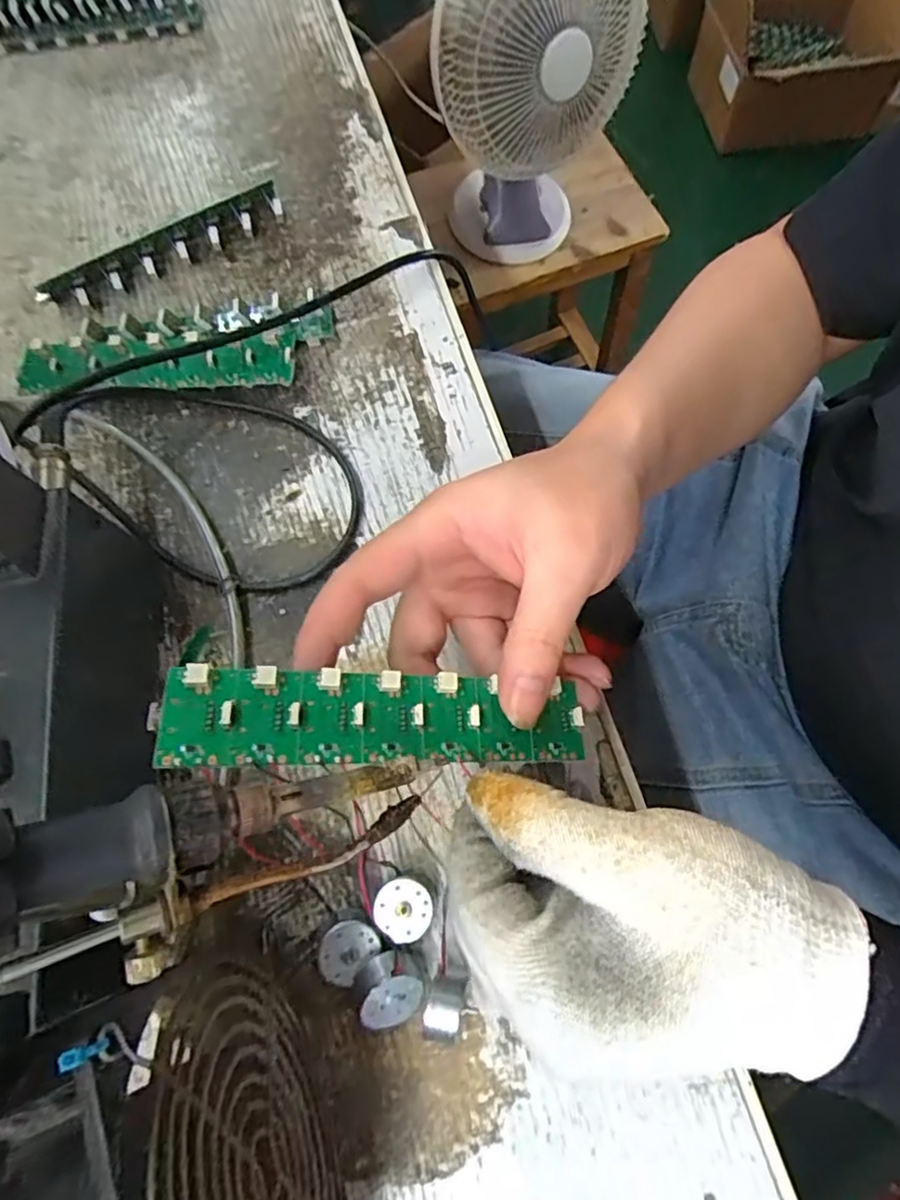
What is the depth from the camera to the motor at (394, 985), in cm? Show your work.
Opposite edges: (390, 949), (390, 1030)
True size across the line of sight ≈ 3.0 cm
Size in pixels = 1030 - 949 = 81 px
Focal length ≈ 620 px
Depth = focal length · true size / size in pixels = 620 · 3.0 / 81 = 23.0 cm
